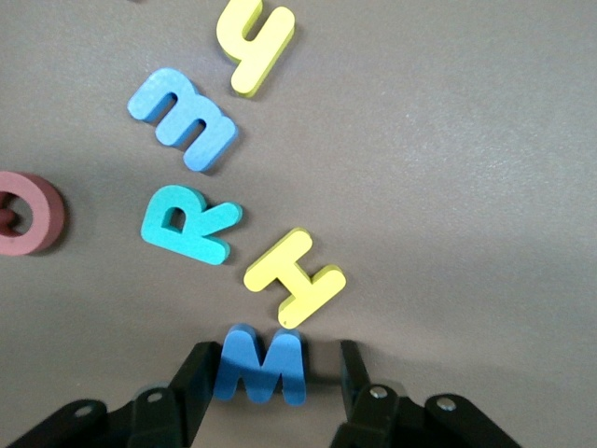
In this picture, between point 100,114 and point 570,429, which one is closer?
point 100,114

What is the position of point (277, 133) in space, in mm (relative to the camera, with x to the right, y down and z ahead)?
(-9, -36, 140)

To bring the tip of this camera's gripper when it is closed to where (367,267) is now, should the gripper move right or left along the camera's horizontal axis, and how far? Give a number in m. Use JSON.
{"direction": "right", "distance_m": 0.038}

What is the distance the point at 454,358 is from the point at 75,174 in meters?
0.174

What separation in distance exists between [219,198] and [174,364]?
0.243 feet

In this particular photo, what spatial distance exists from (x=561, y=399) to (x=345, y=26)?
180 mm

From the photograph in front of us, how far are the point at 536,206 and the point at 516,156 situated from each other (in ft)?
0.073

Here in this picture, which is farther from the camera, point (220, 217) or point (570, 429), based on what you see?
point (570, 429)

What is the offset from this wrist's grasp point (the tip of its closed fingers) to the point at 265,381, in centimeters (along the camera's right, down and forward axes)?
(-0.3, 0.3, -1.8)

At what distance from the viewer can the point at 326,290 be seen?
140 millimetres

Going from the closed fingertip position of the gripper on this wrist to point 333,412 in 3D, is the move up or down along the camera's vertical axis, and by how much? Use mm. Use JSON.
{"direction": "down", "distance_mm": 22}

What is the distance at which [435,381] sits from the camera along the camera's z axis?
0.155 m

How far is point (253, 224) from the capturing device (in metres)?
0.145

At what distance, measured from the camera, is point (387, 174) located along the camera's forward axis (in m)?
0.142

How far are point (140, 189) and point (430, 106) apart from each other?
0.118 m

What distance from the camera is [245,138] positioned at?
0.140 m

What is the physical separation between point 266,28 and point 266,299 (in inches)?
4.04

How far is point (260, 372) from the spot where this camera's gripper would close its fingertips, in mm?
19

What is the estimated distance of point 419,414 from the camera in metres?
0.109

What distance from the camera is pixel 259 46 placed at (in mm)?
128

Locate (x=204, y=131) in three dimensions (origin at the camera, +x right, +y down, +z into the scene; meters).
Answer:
(-0.035, -0.035, 0.132)

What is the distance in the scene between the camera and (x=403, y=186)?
0.143m

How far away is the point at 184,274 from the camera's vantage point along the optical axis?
148 millimetres

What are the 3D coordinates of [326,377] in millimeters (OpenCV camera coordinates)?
(11, 65, 154)
